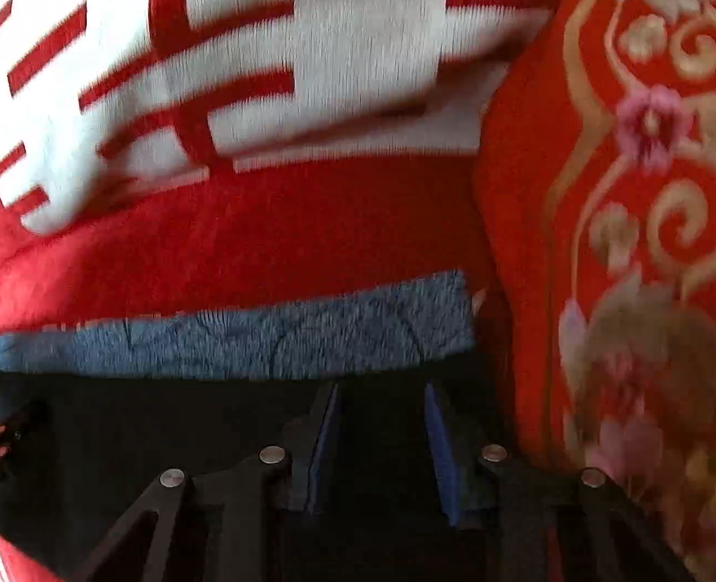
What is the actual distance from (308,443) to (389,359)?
0.061 m

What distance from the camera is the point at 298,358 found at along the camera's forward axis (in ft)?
0.429

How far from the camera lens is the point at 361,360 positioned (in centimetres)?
13.3

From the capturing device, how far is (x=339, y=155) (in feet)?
0.655

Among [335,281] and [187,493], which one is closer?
[187,493]

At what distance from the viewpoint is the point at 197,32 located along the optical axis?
0.117m

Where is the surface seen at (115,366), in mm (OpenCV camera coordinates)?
(-118, 35, 131)

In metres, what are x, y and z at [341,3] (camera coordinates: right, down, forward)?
(-0.011, -0.132, 0.115)

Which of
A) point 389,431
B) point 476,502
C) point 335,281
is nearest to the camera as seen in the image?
point 476,502

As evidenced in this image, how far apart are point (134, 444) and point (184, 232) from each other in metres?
0.123

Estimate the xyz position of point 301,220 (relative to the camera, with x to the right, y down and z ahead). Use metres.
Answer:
(-0.031, -0.038, 0.182)

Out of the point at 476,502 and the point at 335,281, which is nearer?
the point at 476,502

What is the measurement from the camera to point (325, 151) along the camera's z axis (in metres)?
0.201

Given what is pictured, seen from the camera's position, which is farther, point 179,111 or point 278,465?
point 179,111

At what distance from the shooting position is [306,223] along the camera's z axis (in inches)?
7.14

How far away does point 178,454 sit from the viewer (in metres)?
0.113

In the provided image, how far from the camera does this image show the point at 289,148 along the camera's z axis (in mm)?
198

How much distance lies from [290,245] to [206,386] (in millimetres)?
84

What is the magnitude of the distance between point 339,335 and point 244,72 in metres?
0.142

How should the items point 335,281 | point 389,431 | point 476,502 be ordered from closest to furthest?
point 476,502 < point 389,431 < point 335,281

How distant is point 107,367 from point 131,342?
2.3 centimetres

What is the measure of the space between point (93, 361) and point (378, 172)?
0.189 metres

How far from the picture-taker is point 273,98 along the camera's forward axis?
0.162 meters
